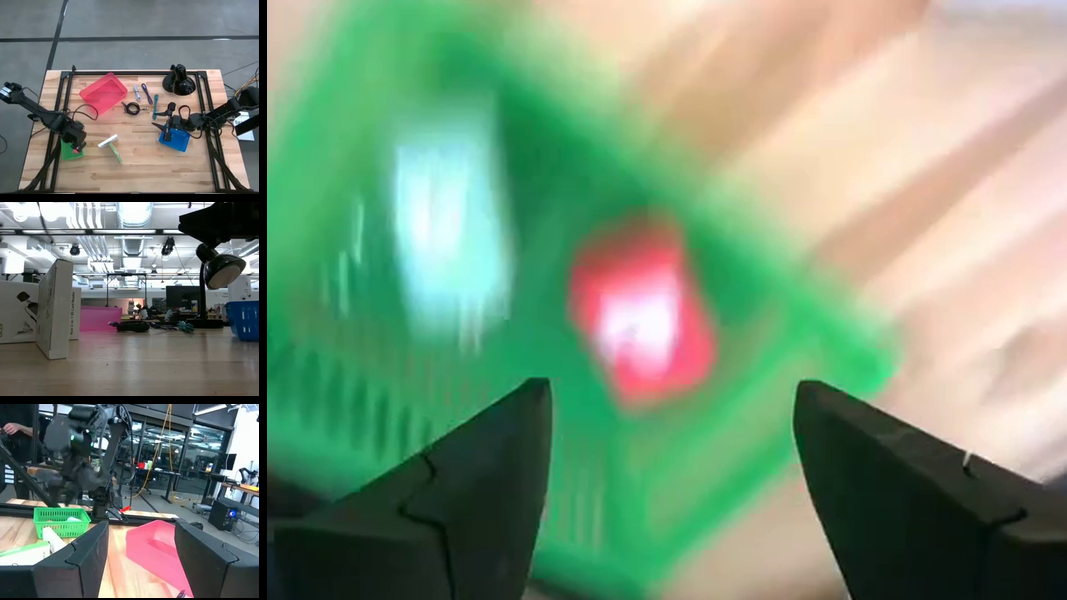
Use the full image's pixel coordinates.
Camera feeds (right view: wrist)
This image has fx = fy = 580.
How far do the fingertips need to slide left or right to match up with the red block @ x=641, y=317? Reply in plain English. For the red block @ x=641, y=317: 0.2 in to the left.
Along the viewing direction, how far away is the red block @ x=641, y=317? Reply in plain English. The camera is 8.0 in from the red block @ x=641, y=317.
